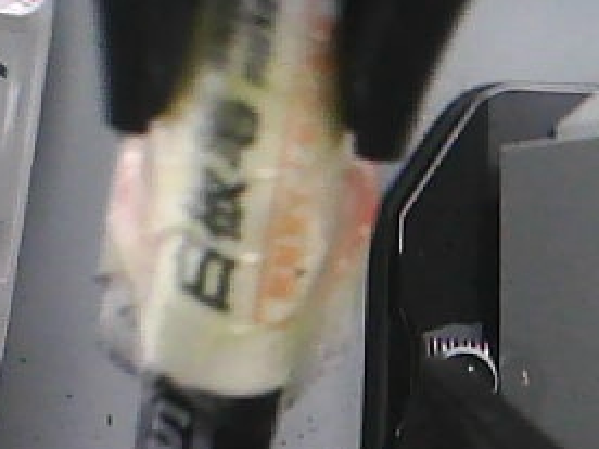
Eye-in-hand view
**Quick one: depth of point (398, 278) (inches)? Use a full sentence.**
Looking through the camera, point (398, 278) is about 37.7 in away.

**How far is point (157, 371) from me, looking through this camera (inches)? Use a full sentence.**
The distance from the camera to point (157, 371) is 4.4 in.

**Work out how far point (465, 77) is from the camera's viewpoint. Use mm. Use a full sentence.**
The range from the camera to point (465, 77) is 1112 mm.

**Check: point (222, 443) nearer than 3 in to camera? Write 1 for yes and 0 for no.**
0

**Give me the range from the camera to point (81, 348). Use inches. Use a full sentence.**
Relative to the camera, point (81, 348) sits at a depth of 42.0 in.

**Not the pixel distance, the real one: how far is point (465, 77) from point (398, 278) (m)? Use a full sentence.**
The actual distance between point (465, 77) and point (398, 278) is close to 0.263 m.

